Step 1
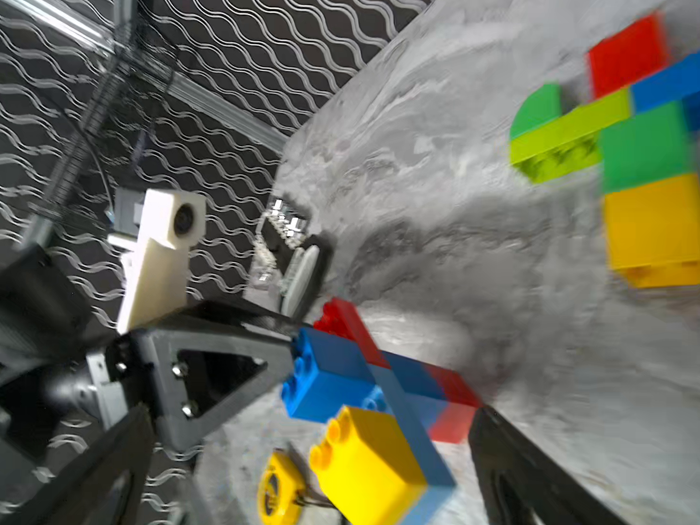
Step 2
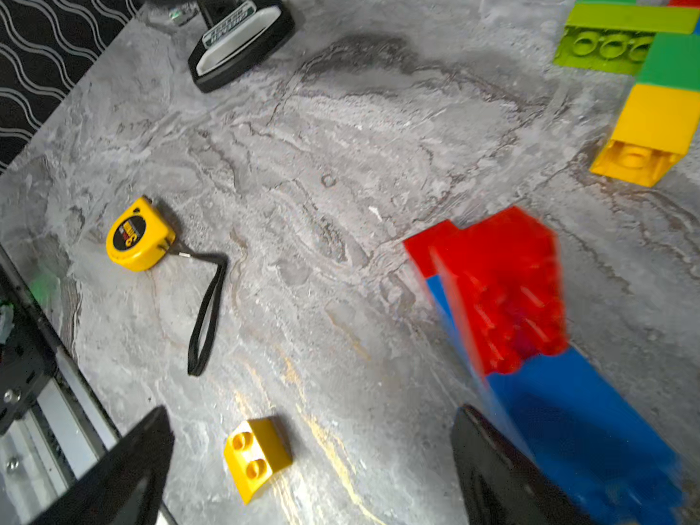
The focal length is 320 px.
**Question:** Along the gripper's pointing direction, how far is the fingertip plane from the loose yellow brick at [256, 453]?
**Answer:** Around 5.3 cm to go.

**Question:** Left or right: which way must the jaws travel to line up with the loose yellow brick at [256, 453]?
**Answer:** Left, judging by the image.

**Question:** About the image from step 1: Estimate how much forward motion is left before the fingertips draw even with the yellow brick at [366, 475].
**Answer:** I'd say 1.2 cm.

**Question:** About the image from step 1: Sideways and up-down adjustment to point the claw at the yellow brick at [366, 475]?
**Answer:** Move the gripper 1.9 cm right and 4.2 cm down.

